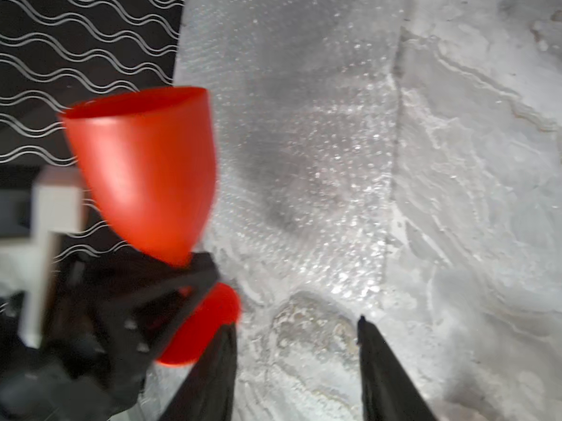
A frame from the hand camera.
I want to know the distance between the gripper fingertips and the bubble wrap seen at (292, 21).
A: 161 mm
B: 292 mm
B
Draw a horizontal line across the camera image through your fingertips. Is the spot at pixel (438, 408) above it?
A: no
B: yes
A
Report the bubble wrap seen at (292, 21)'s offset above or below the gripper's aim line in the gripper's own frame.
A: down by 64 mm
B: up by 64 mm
B
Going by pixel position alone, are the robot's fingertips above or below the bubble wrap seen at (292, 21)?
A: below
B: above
A
